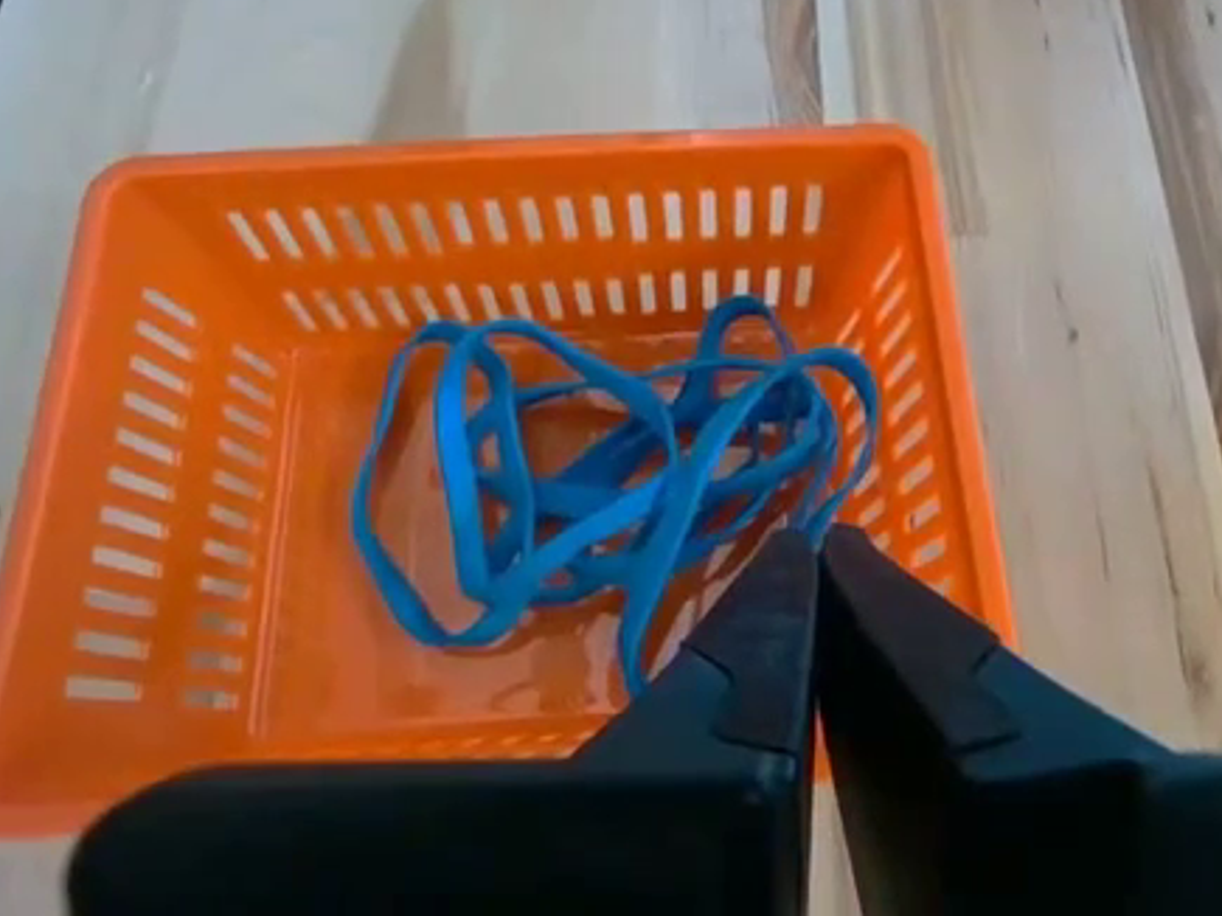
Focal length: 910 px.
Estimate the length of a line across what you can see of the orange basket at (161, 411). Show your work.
Actual size ~ 15.2 cm
Edges: (17, 509), (965, 354)
Size in the image = sqrt((965 - 17)**2 + (509 - 354)**2) = 961 px
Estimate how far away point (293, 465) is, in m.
0.198
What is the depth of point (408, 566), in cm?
19.2
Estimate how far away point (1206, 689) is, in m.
0.188
